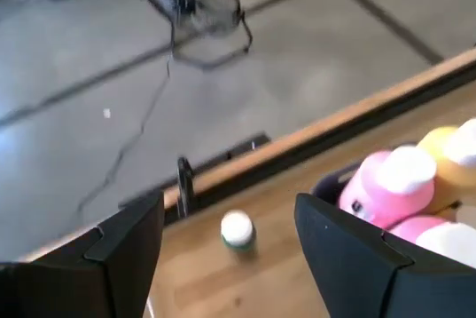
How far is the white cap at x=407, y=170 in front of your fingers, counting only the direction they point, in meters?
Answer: 0.076
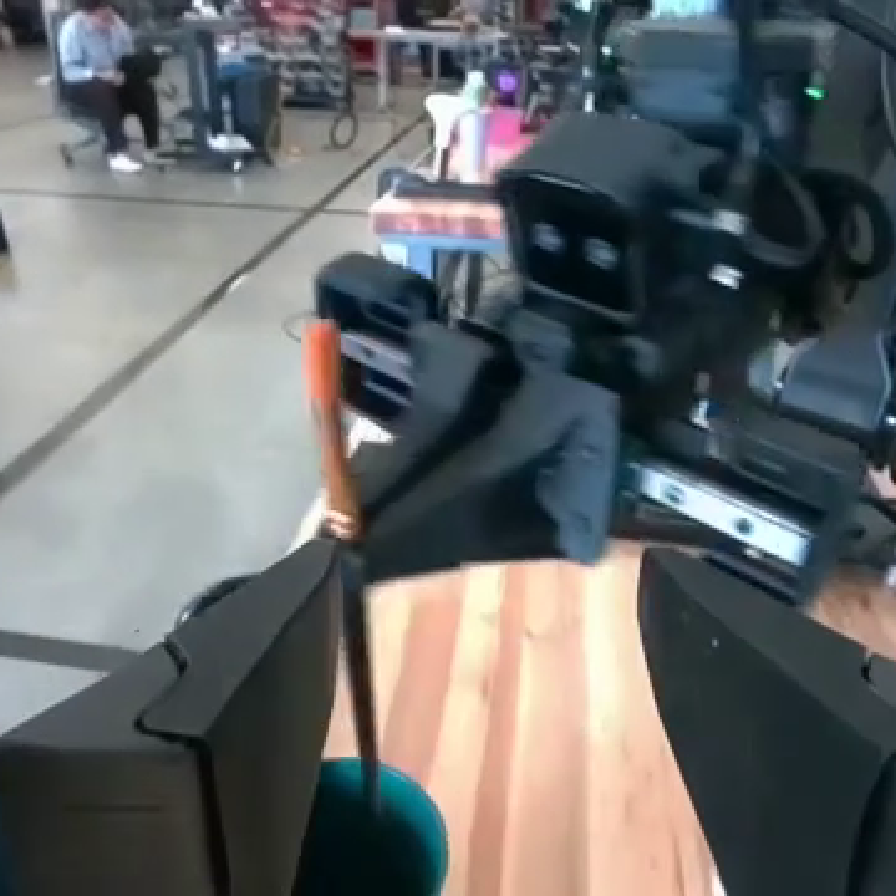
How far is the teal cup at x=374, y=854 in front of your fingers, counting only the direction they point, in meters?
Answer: 0.163
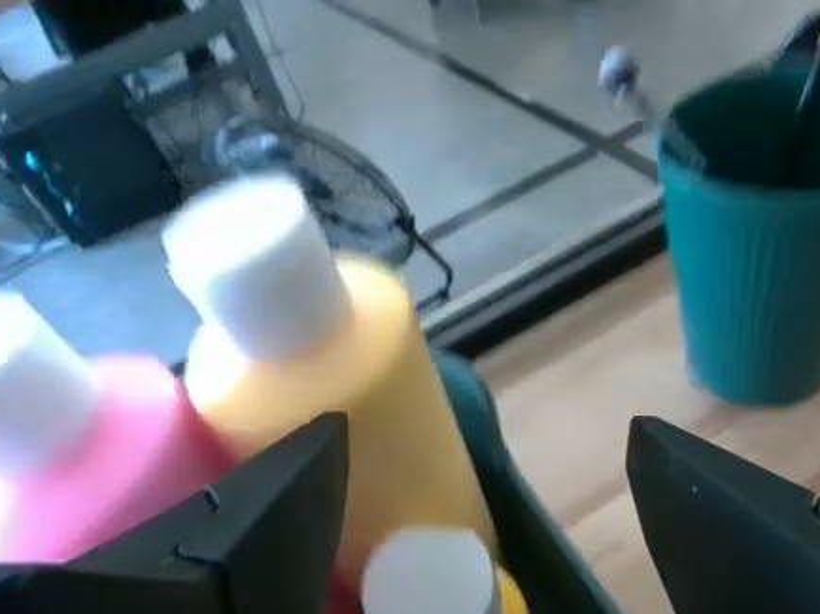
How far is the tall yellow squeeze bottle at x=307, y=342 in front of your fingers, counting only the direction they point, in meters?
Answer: 0.008
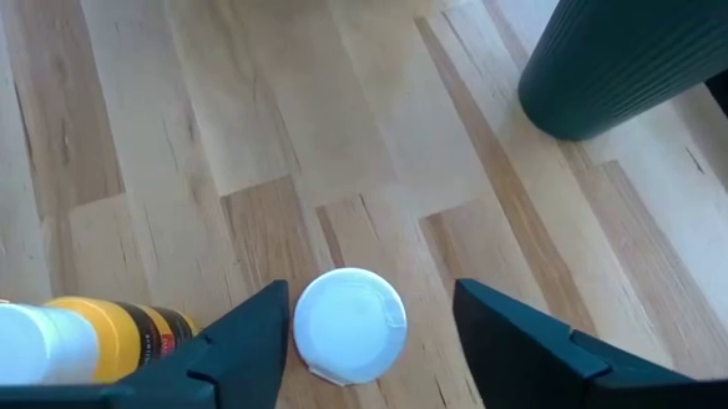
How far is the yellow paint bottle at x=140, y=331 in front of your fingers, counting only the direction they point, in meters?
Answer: 0.014
